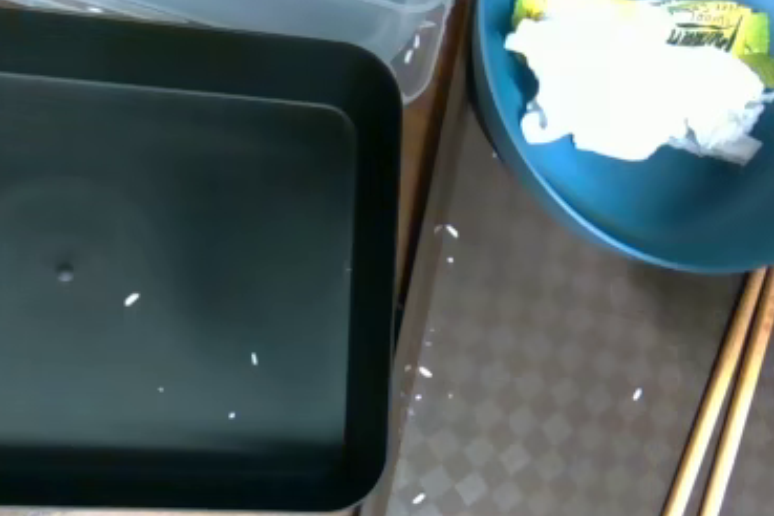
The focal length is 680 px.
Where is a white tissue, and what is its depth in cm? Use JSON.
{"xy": [636, 93], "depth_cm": 29.4}
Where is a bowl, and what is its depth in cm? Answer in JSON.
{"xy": [697, 215], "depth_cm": 32.6}
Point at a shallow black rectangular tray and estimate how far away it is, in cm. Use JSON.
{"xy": [17, 225], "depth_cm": 29.0}
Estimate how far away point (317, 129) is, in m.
0.309
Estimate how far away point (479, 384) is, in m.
0.316
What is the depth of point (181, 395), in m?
0.297
